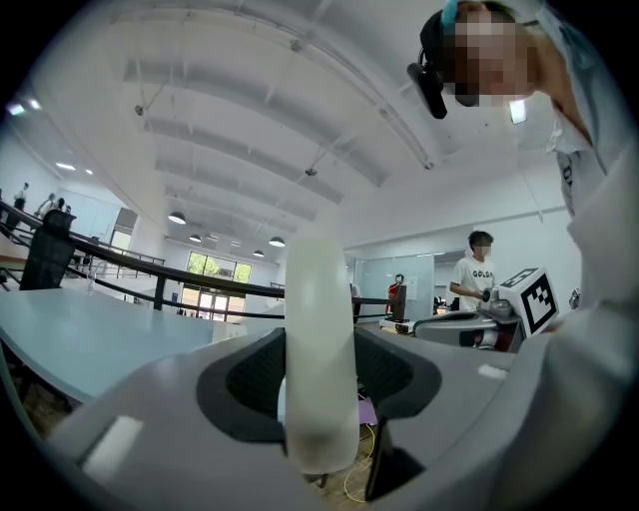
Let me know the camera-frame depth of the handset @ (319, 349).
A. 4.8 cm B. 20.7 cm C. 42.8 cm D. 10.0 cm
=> D.
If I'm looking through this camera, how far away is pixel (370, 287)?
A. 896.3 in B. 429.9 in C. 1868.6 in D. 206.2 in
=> D.
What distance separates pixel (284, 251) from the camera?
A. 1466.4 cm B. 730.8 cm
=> B.
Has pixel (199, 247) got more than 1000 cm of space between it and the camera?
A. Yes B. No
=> B.
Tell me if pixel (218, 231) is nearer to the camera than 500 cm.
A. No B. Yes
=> A.
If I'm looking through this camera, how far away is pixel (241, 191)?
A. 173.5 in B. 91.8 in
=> A.
